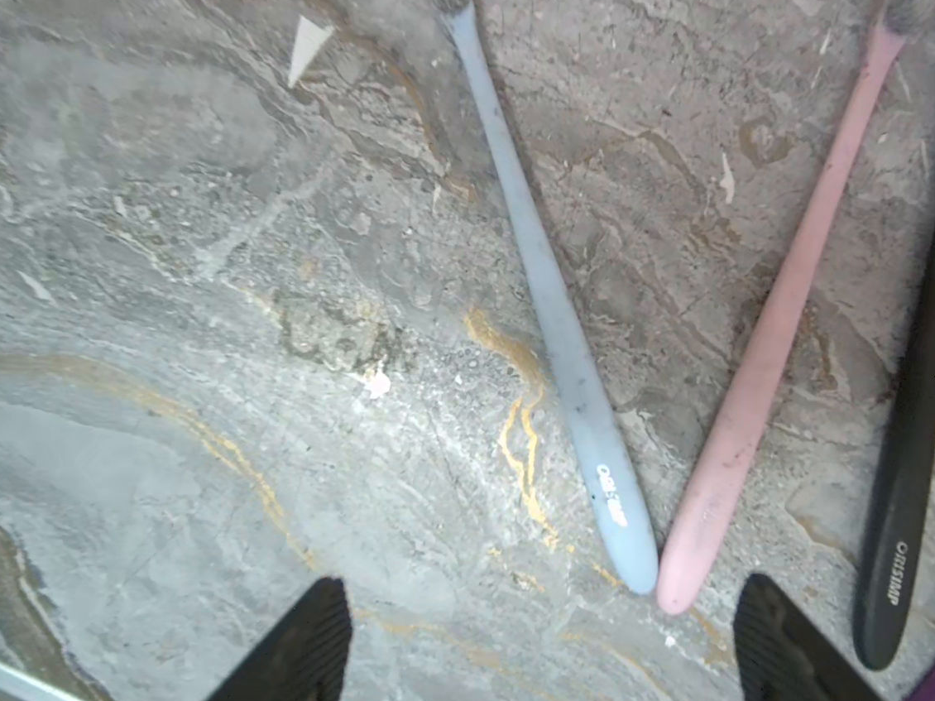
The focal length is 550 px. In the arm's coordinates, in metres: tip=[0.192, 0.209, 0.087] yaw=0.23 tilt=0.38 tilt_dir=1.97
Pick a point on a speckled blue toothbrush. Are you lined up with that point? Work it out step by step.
Speckled blue toothbrush: pixel (539, 252)
Where the gripper would land: (567, 444)
Offset right in the image ≈ -0.009 m
Offset up in the image ≈ 0.055 m
Image right, in the arm's axes = (cos(yaw), sin(yaw)) = (cos(0.23), sin(0.23)) = (0.974, 0.228)
Image up, in the arm's axes = (-sin(yaw), cos(yaw)) = (-0.228, 0.974)
Move = offset right × image right + offset up × image up = -0.009 × (0.974, 0.228) + 0.055 × (-0.228, 0.974) = (-0.021, 0.052) m
New position = tip + move = (0.192, 0.209) + (-0.021, 0.052) = (0.171, 0.261) m
Distance to move = √((-0.021)² + 0.052²) = 0.056 m
Lined up (within 0.02 m)? 0.056 ≥ 0.02, so no
